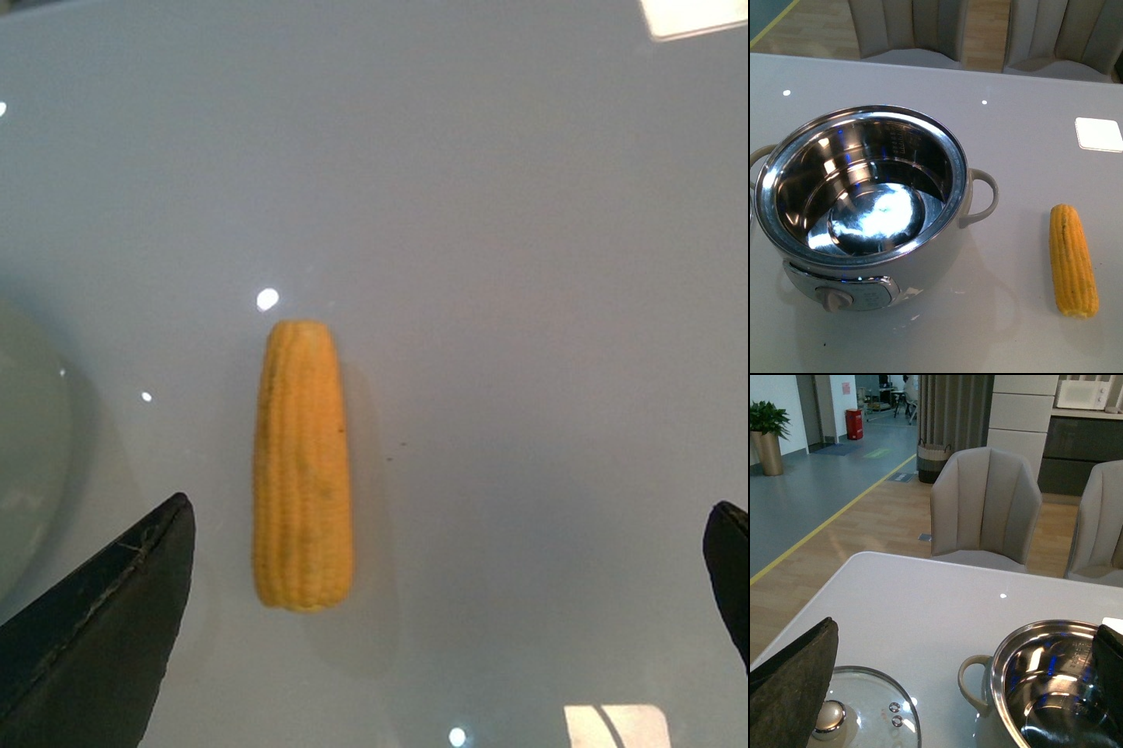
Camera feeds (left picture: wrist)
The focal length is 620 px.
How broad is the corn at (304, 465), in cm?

4.8 centimeters

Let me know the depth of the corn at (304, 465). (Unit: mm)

305 millimeters

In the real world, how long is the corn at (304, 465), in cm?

15.0 centimeters

